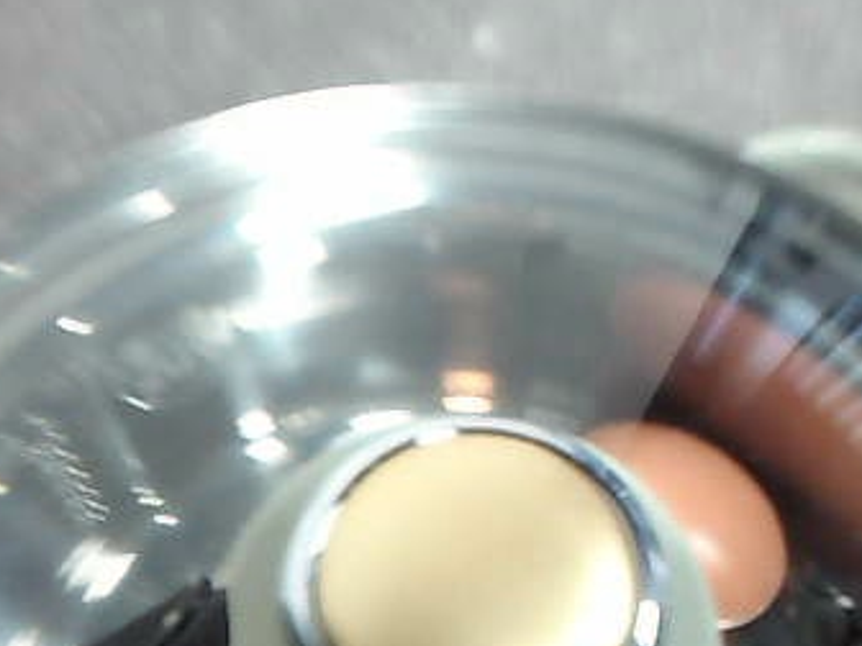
Determine the left-right offset of the lid @ <62, 426> from the fingertips. Give it in meters.
0.09 metres to the left
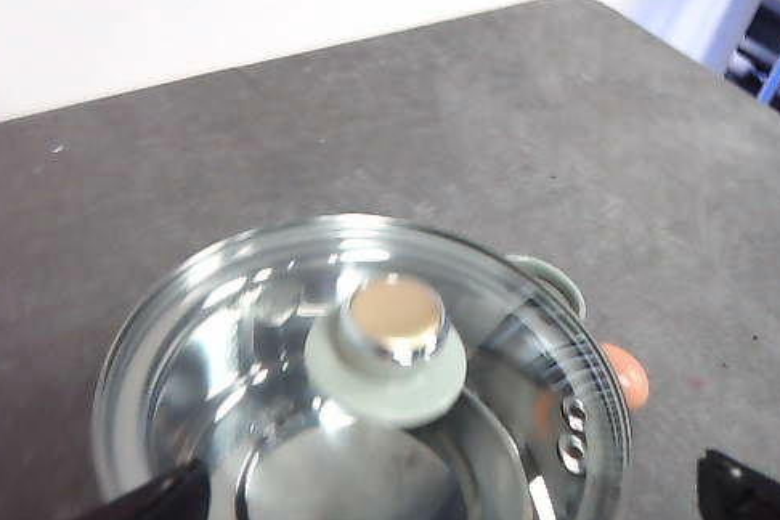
Determine the left-right offset of the lid from the fingertips. Give it in meters.
0.02 metres to the left
